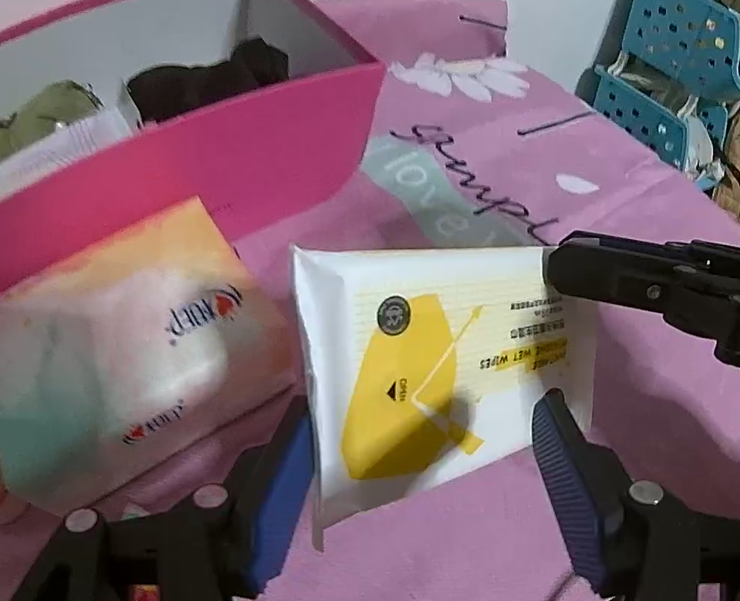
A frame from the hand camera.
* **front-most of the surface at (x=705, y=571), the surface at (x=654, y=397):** surface at (x=705, y=571)
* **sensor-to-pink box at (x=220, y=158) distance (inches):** 7.6
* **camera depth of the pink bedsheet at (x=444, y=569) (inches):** 6.5
